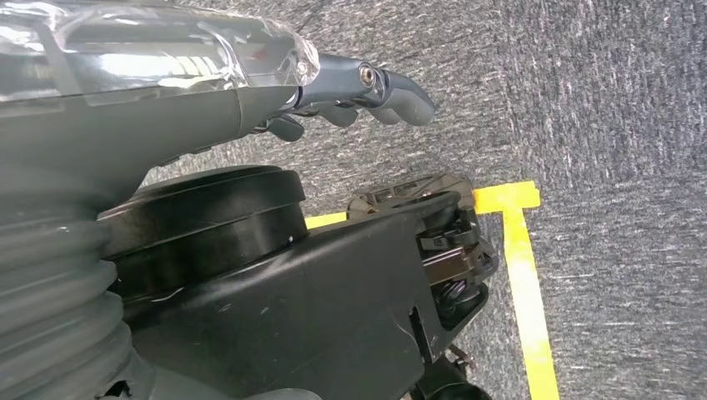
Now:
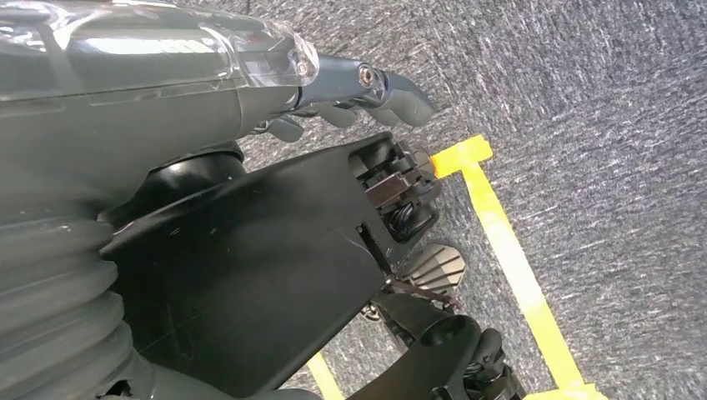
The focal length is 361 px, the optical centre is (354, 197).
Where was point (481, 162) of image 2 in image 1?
[525, 210]
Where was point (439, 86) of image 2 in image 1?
[503, 120]
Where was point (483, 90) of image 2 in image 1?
[548, 136]
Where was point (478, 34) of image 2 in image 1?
[561, 77]
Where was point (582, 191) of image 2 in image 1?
[625, 267]
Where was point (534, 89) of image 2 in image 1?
[604, 149]
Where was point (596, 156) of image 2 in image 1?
[652, 236]
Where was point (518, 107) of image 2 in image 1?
[582, 163]
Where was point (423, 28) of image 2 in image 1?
[503, 56]
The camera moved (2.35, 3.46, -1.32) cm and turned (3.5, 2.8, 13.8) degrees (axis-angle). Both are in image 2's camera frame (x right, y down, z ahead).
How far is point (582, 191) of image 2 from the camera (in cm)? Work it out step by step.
Match in image 1: (625, 267)
Lens distortion: small
Corrected for the turn = (625, 267) rotated by (-3.5, -2.8, -13.8) degrees = (612, 224)
Shift in y = 224 − 191 = 33 px
Pixels from centre = 224 − 197 = 27 px
Depth = (focal length × move down − pixels from centre × move ahead) ÷ shift = (361 × 3.46 − 27 × (-1.32)) ÷ 33 = (1249.06 − (-35.64)) ÷ 33 = 1284.7 ÷ 33 = 38.9 cm
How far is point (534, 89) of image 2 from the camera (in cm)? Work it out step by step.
Match in image 1: (604, 149)
Lens distortion: small
Corrected for the turn = (604, 149) rotated by (-3.5, -2.8, -13.8) degrees = (561, 119)
Shift in y = 119 − 89 = 30 px
Pixels from centre = 119 − 197 = -78 px
Depth = (focal length × move down − pixels from centre × move ahead) ÷ shift = (361 × 3.46 − (-78) × (-1.32)) ÷ 30 = (1249.06 − 102.96) ÷ 30 = 1146.1 ÷ 30 = 38.2 cm
